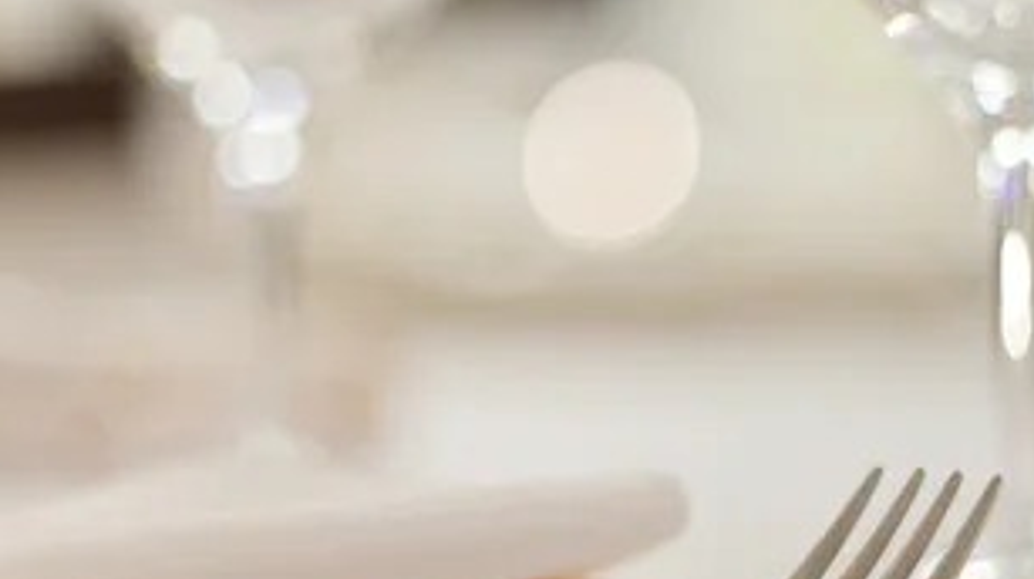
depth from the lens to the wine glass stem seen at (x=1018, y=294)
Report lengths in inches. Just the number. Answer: 30.3
